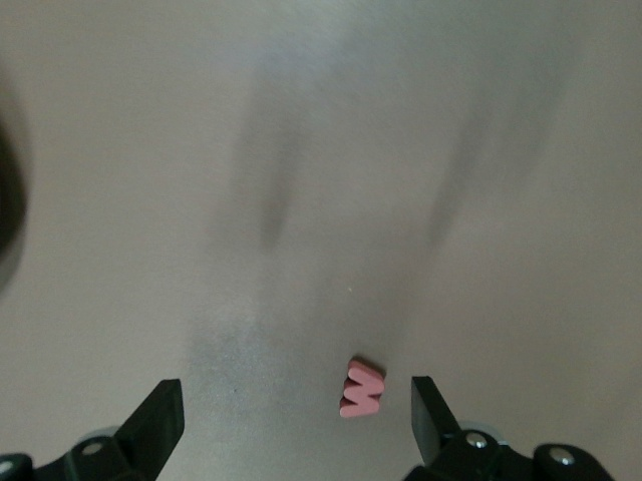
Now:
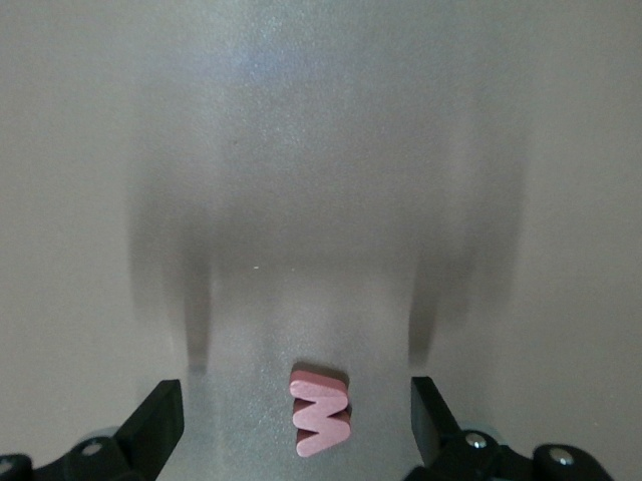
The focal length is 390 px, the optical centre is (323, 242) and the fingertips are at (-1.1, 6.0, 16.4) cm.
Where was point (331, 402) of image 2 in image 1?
[372, 387]
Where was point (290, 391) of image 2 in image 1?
[348, 373]
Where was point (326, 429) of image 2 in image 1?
[363, 403]
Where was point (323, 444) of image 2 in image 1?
[358, 412]
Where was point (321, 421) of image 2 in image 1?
[362, 397]
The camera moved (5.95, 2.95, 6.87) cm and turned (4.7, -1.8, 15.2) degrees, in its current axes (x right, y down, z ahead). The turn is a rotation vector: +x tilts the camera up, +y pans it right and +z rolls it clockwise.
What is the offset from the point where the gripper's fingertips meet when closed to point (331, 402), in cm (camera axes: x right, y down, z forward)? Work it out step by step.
Match in image 1: (372, 387)
Lens distortion: small
Corrected for the turn = (372, 387) rotated by (-4.7, 1.8, -15.2) degrees = (428, 405)
Shift in x = 428 - 331 = 97 px
Pixels from centre = 428 - 323 = 105 px
Depth = (focal length * move right - pixels from centre * move ahead) / shift = (390 * 5.95 - 105 * 6.87) / 97 = (2320.5 - 721.35) / 97 = 1599.15 / 97 = 16.5 cm
Right of the camera = (x - centre x) * depth / focal length = (331 - 323) * 16.5 / 390 = 0.3 cm
Down from the camera = (y - centre y) * depth / focal length = (402 - 242) * 16.5 / 390 = 6.8 cm
From the fingertips = (right, down, depth) - fingertips = (0.3, 6.8, 16.5) - (-1.1, 6.0, 16.4) = (1.4, 0.8, 0.1) cm
Between the fingers? yes
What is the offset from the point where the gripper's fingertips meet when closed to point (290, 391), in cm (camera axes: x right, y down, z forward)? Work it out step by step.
Match in image 1: (348, 373)
Lens distortion: small
Corrected for the turn = (348, 373) rotated by (-4.7, 1.8, -15.2) degrees = (400, 397)
Shift in x = 400 - 290 = 110 px
Pixels from centre = 400 - 323 = 77 px
Depth = (focal length * move right - pixels from centre * move ahead) / shift = (390 * 5.95 - 77 * 6.87) / 110 = (2320.5 - 528.99) / 110 = 1791.51 / 110 = 16.3 cm
Right of the camera = (x - centre x) * depth / focal length = (290 - 323) * 16.3 / 390 = -1.4 cm
Down from the camera = (y - centre y) * depth / focal length = (391 - 242) * 16.3 / 390 = 6.2 cm
From the fingertips = (right, down, depth) - fingertips = (-1.4, 6.2, 16.3) - (-1.1, 6.0, 16.4) = (-0.3, 0.2, -0.1) cm
Between the fingers? yes
